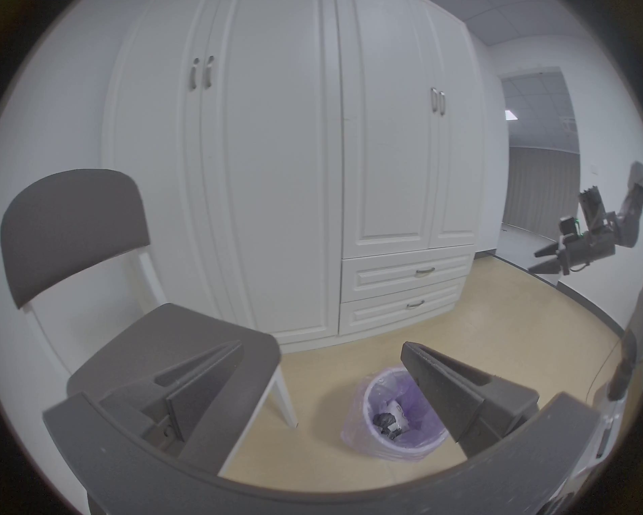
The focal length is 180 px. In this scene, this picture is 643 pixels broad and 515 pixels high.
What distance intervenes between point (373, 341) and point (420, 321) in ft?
1.05

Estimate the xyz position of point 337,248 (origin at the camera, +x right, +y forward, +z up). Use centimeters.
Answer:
(5.2, 57.5, 3.1)

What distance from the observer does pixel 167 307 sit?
34.3cm

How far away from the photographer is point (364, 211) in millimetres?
551

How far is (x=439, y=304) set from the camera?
33.61 inches

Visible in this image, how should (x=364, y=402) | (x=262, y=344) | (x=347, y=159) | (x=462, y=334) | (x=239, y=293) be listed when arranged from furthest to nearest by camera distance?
(x=462, y=334), (x=239, y=293), (x=347, y=159), (x=364, y=402), (x=262, y=344)

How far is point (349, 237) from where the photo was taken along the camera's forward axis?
1.872ft

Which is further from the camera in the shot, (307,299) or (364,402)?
(307,299)

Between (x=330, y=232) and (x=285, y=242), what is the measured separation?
0.474 feet

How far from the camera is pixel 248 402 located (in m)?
0.18

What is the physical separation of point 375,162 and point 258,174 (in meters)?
0.35

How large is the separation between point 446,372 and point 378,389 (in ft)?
1.45

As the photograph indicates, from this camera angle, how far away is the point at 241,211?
46.0 centimetres

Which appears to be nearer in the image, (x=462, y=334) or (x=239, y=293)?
(x=239, y=293)

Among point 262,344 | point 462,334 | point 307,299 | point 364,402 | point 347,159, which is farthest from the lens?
point 462,334

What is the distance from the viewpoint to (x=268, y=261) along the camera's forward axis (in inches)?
21.11

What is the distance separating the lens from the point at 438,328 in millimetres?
813

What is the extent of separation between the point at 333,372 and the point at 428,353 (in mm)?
709

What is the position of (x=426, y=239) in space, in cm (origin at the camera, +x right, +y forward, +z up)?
(43.4, 65.7, 7.7)

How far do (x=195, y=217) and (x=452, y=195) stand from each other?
3.106ft

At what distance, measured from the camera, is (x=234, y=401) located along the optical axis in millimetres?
174

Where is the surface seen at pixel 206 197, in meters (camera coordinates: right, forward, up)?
(-0.320, 0.419, 0.169)

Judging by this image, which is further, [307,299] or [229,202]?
[307,299]
